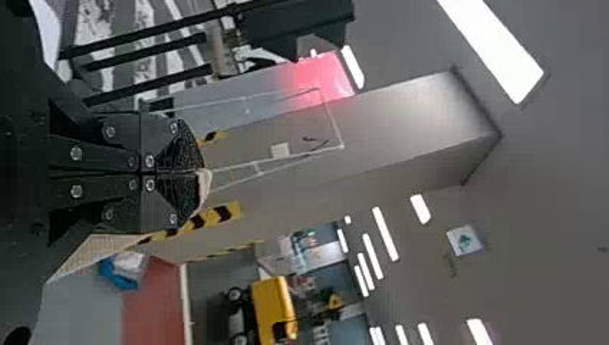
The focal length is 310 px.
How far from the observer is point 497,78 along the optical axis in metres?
2.015

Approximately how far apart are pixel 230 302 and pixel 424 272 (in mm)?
2835

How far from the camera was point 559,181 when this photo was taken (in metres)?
1.811

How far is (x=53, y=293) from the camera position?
1.430m

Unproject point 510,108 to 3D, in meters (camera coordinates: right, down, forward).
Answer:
(1.320, -0.410, 2.028)

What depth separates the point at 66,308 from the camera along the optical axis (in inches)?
58.23

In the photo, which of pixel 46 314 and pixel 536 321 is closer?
pixel 46 314

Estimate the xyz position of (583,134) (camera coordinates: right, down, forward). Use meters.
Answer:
(1.406, -0.188, 1.582)

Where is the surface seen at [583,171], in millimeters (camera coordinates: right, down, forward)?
(1456, 3, 1638)

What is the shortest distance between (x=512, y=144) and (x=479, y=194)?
0.678 m

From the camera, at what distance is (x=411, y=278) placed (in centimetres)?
545.9

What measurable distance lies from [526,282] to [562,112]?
4.571 ft

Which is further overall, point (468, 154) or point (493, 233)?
point (493, 233)

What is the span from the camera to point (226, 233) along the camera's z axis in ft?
7.792

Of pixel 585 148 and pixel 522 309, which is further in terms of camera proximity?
pixel 522 309

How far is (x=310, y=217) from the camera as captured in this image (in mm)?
2573

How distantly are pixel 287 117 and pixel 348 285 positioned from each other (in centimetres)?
1290.1

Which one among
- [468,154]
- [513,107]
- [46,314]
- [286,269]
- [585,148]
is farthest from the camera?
[286,269]

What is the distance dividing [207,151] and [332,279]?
1289.4cm

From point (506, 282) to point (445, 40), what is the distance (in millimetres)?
2087

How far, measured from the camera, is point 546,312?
7.319ft

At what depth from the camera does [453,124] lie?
223.7cm

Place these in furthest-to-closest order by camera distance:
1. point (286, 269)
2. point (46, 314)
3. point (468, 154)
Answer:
point (286, 269) > point (468, 154) > point (46, 314)
